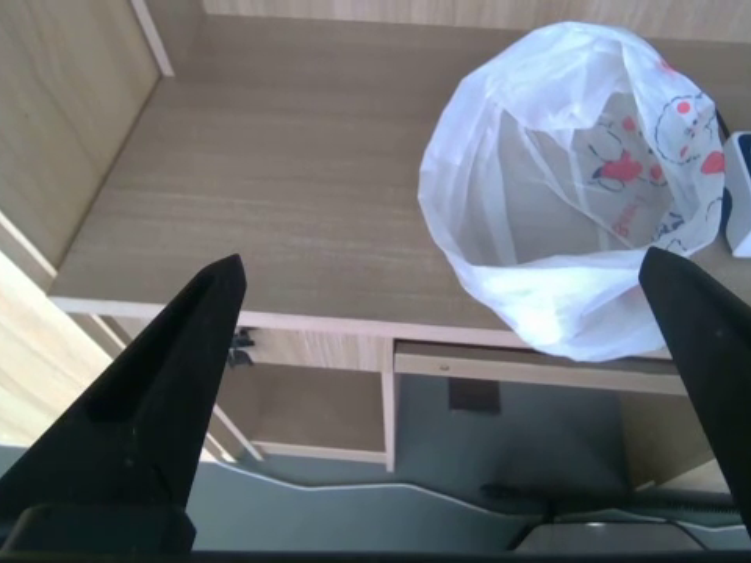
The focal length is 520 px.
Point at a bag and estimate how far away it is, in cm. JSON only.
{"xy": [573, 180], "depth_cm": 54.3}
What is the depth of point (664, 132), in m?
0.497
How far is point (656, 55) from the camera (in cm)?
47.2
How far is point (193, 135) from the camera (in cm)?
57.6
